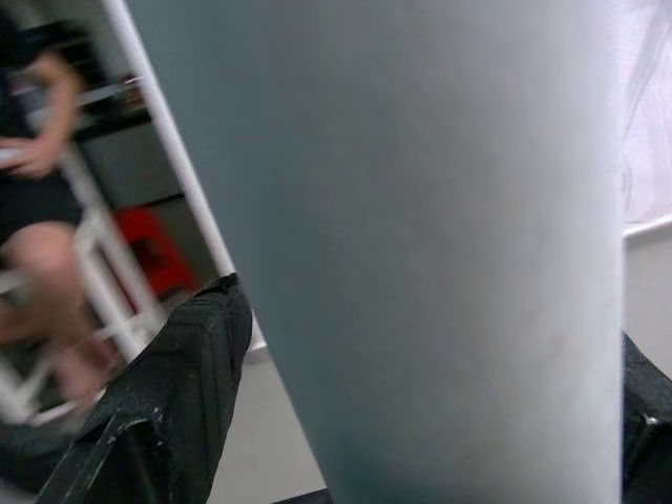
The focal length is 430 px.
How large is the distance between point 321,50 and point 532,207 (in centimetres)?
2.9

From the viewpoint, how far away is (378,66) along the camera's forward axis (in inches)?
1.71

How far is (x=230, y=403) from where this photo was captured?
83 mm

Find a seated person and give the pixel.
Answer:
(41, 201)

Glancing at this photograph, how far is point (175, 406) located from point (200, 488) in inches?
0.73

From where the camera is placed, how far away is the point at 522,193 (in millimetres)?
47

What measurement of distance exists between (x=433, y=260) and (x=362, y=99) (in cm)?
1.9

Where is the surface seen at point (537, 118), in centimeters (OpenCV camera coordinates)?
(2.1, -1.4, 4.6)

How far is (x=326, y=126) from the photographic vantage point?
0.045 metres

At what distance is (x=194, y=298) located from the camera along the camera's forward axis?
0.297 ft

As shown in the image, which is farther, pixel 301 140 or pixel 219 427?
pixel 219 427

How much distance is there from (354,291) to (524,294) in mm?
20

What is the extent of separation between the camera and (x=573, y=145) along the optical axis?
0.048 m

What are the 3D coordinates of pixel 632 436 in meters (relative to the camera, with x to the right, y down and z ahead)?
(0.043, 0.028, 0.061)

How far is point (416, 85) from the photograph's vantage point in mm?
44

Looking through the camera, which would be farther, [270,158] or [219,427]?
[219,427]

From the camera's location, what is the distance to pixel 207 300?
8.3 cm
